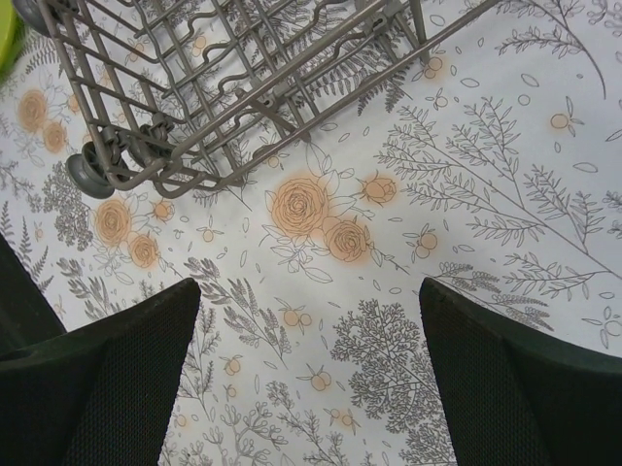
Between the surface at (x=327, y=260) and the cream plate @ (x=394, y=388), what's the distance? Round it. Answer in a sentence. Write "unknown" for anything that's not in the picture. unknown
distance camera the surface at (x=190, y=354)
Round it. Answer in a sentence. The depth is 0.30 meters.
Where in the image do you see a wheel, and how far from the camera (in m)? Write "unknown" for anything that's not in the picture. (x=92, y=173), 0.20 meters
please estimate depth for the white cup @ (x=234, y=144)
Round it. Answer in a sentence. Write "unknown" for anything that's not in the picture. unknown
